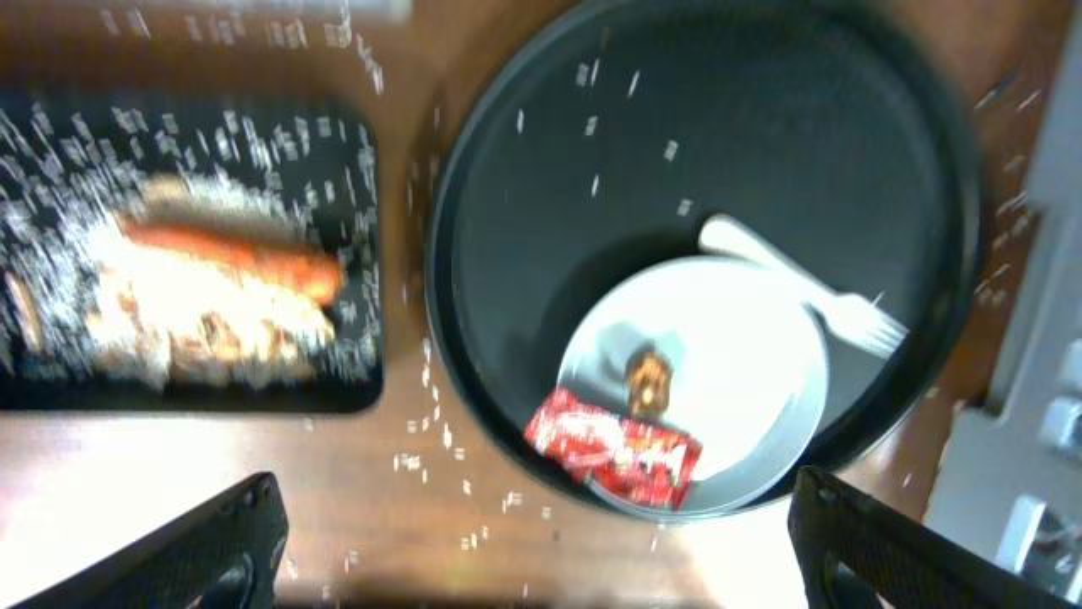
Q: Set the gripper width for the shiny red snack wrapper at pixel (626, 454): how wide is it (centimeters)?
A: 4.9 centimeters.
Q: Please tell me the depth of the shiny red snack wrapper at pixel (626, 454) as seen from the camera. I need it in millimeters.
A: 379 millimeters.
